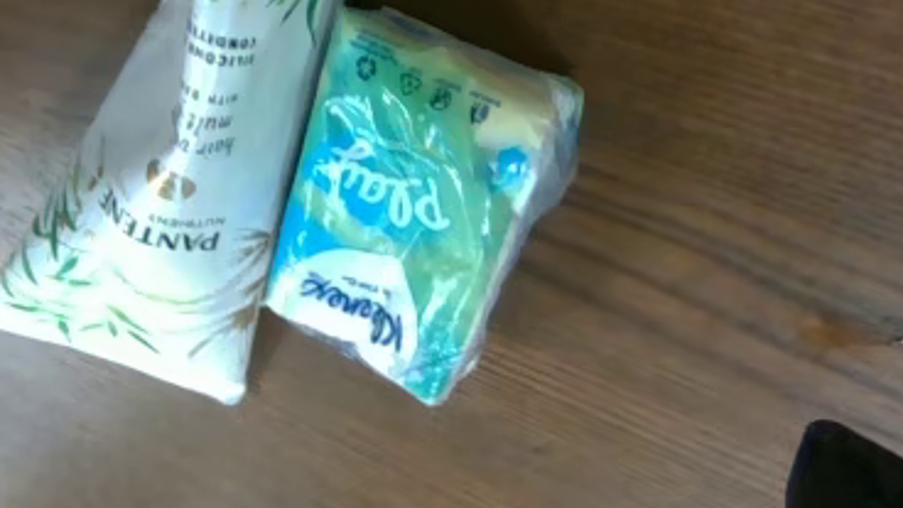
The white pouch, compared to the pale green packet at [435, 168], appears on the left side in the image.
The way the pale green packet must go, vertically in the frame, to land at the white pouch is down.
